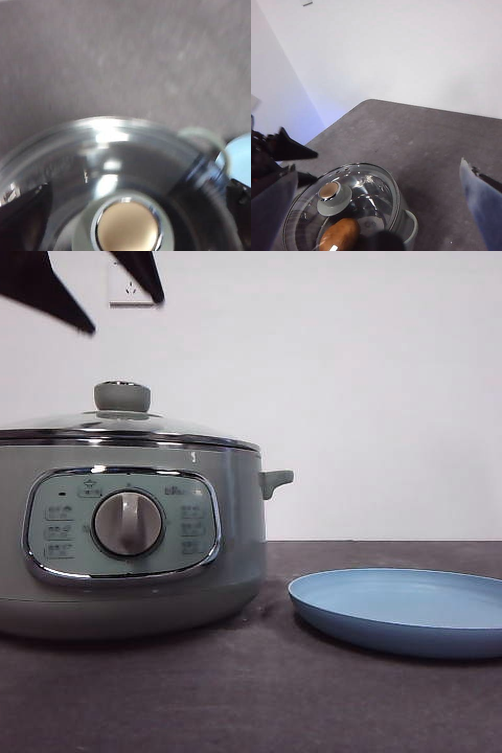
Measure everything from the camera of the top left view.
distance from fingertips to the pale green knob seen at <126, 236> (m)? Tell me briefly.
=> roughly 0.073 metres
